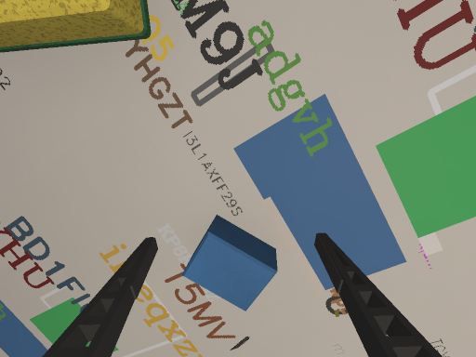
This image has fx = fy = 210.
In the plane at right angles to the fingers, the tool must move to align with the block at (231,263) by 3 mm left and 13 mm down.
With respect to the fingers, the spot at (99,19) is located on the left.
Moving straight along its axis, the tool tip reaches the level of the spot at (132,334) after 15 mm.
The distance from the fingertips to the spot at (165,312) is 104 mm.
